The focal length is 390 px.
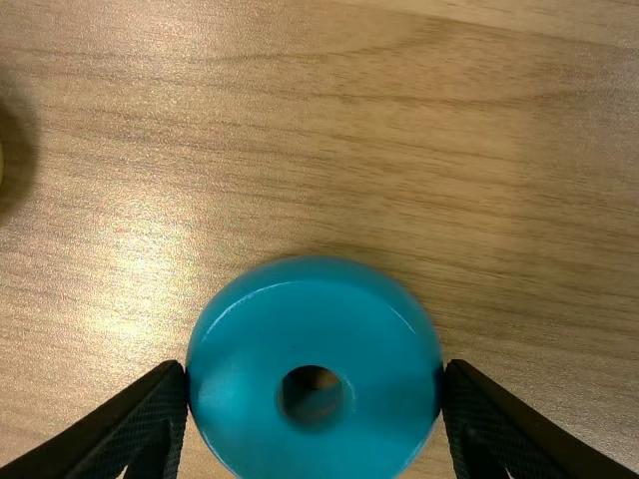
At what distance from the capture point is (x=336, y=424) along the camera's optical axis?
0.088 meters

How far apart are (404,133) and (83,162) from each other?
0.278 ft

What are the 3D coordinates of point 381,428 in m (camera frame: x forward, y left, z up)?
(0.087, -0.015, -0.042)

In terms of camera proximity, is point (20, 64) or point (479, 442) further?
point (20, 64)

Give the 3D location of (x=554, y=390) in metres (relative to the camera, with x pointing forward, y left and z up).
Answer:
(0.104, -0.066, -0.041)

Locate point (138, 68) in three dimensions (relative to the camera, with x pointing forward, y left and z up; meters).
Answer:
(0.098, 0.045, 0.044)

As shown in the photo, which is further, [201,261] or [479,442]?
[201,261]

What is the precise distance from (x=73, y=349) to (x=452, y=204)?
0.374ft

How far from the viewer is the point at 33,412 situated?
11.6 cm

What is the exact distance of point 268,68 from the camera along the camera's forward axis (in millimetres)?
96

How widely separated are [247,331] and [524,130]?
8.2 centimetres

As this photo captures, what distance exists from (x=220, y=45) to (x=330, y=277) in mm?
64

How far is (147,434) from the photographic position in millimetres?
75

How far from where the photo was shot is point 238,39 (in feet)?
0.313

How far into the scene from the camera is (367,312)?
8.4cm

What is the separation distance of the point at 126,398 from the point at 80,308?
0.050 m

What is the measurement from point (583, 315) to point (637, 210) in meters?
0.030

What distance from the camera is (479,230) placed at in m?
0.099

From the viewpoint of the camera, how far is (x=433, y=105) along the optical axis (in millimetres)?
95

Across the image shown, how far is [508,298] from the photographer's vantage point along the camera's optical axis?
0.332 feet
